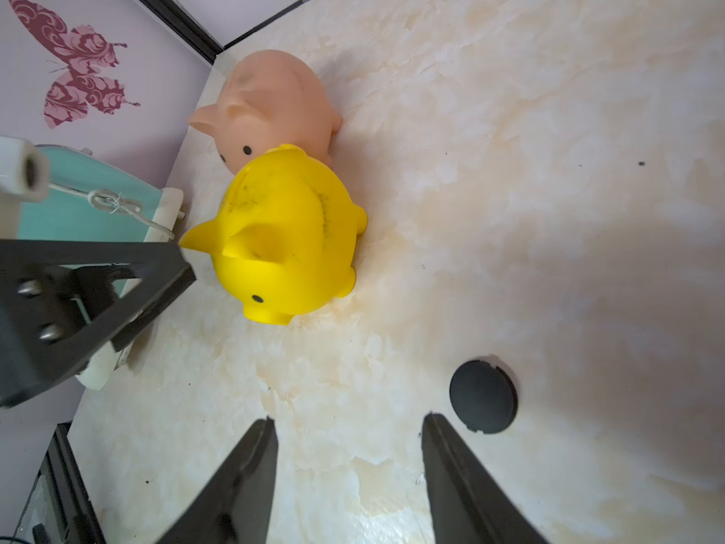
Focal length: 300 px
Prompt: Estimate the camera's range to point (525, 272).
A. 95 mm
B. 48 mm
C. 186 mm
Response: C

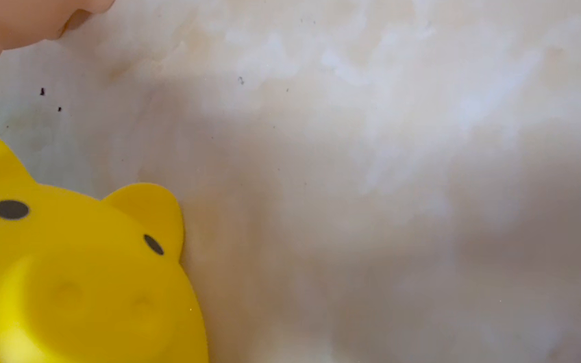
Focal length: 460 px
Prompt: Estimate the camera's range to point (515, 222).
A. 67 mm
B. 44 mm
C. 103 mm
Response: C

